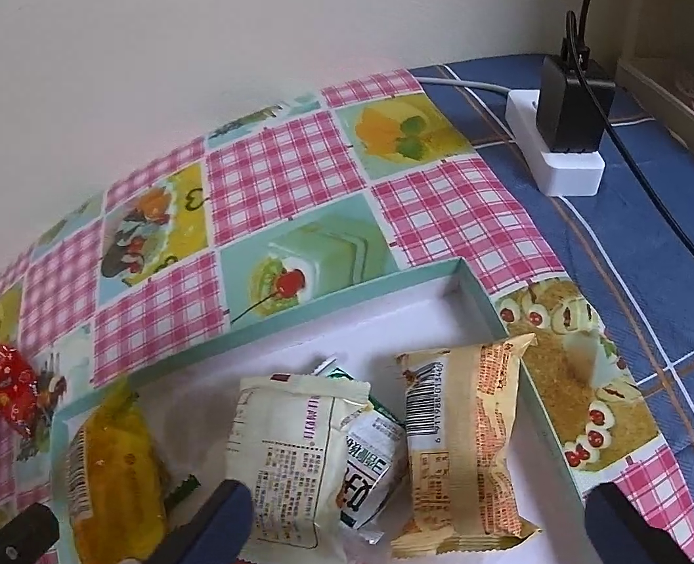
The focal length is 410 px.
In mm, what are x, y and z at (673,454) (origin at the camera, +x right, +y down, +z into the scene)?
(174, 85, 149)

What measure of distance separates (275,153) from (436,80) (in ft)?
0.604

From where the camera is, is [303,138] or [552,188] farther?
[303,138]

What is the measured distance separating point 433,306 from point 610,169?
0.672ft

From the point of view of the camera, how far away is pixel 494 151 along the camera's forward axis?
308mm

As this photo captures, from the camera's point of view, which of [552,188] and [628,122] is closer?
[552,188]

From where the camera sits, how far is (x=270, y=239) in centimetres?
29.3

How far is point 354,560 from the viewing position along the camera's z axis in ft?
0.500

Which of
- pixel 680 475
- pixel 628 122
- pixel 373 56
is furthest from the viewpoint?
pixel 373 56

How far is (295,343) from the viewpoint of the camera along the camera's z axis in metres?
0.234

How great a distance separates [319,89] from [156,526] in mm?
408

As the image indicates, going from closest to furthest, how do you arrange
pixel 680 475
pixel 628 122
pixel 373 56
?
pixel 680 475 < pixel 628 122 < pixel 373 56

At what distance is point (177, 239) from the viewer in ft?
1.044

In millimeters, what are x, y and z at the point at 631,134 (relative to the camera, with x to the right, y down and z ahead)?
(260, -160, 302)

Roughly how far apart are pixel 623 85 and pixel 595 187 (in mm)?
296

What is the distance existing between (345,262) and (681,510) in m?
0.252

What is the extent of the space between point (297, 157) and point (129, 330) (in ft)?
0.643

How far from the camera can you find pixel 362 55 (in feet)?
1.271

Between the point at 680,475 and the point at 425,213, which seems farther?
the point at 425,213

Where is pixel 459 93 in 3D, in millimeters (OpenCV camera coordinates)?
(104, -197, 370)

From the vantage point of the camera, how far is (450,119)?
13.49 inches

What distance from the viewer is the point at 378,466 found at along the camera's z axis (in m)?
0.161

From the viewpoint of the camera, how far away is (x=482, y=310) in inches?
7.98
